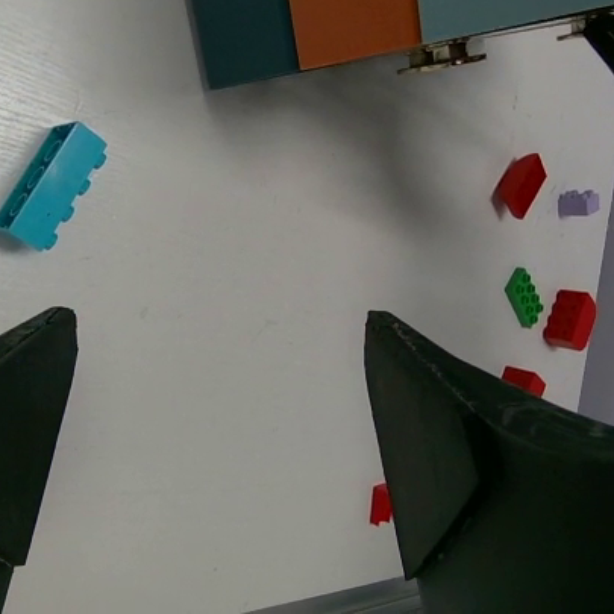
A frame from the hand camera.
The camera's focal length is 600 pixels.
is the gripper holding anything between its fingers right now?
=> No, the space between the fingers is empty.
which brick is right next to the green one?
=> A red brick with studs is right next to the green one.
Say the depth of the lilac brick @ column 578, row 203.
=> Approximately 65.8 cm.
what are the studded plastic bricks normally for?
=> building toy models
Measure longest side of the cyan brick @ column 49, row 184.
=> Somewhere around 6.4 cm.
